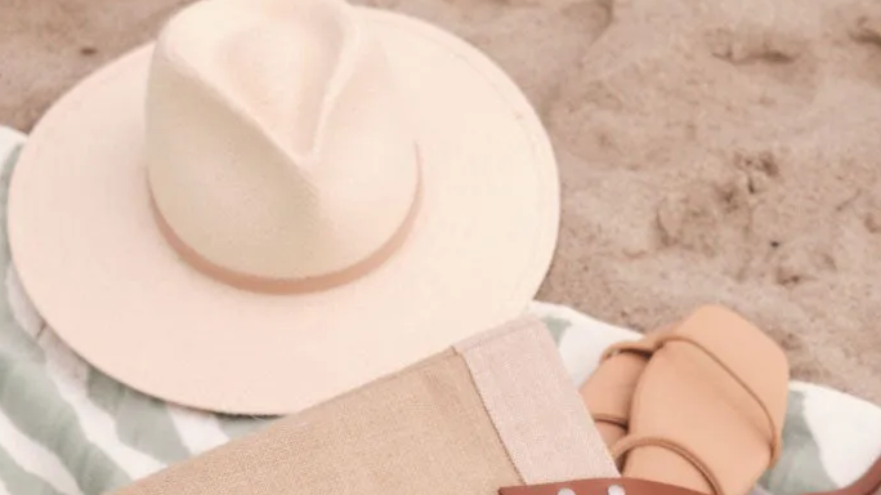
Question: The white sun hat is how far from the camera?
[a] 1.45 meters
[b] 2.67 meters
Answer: [a] 1.45 meters

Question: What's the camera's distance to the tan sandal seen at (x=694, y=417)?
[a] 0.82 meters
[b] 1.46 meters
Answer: [b] 1.46 meters

